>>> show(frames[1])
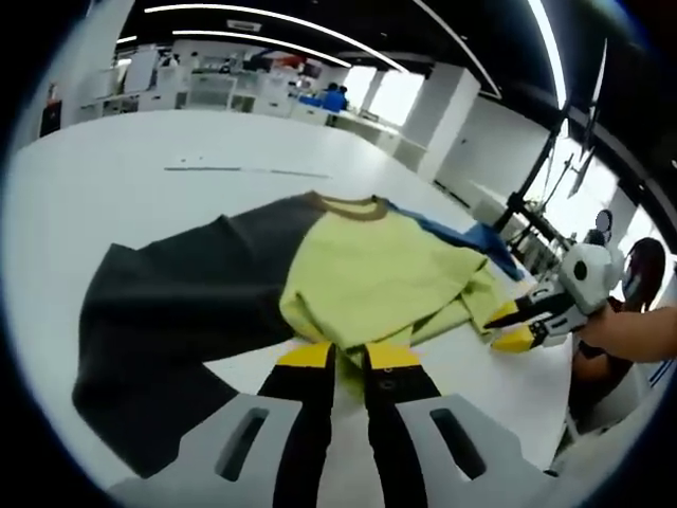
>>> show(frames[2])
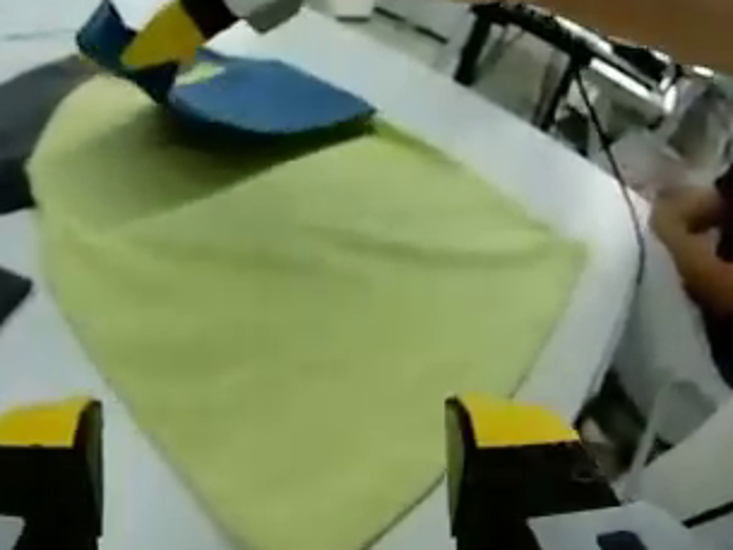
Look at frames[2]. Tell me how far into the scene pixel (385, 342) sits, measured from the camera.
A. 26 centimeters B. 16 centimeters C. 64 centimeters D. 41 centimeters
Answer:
A
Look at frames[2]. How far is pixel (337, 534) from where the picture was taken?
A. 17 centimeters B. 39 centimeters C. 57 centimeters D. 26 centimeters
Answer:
A
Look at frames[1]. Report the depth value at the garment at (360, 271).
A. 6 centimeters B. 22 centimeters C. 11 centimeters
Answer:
B
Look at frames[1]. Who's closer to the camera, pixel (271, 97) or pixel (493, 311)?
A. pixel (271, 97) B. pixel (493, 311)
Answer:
B
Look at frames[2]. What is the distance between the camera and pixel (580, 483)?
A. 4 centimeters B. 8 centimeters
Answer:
B
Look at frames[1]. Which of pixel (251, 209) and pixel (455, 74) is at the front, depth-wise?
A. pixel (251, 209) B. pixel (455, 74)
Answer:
A
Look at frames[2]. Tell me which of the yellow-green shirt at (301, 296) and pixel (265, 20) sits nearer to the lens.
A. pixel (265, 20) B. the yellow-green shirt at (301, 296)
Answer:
A
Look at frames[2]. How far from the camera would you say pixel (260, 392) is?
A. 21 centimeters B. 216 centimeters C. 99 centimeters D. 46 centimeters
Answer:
A
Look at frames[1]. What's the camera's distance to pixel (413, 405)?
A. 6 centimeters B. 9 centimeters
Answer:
A
